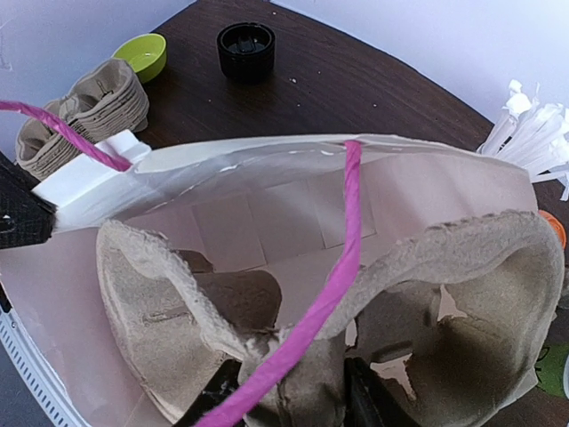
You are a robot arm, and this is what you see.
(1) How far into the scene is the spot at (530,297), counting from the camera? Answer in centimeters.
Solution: 8.9 centimeters or so.
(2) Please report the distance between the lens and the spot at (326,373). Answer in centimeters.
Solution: 7.2 centimeters or so.
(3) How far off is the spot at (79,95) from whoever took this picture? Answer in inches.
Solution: Maybe 14.0 inches.
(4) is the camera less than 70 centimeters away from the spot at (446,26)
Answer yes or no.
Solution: Yes
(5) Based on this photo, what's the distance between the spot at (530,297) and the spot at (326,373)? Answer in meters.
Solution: Looks like 0.087 meters.
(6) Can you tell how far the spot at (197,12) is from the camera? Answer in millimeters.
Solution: Maybe 553 millimeters.
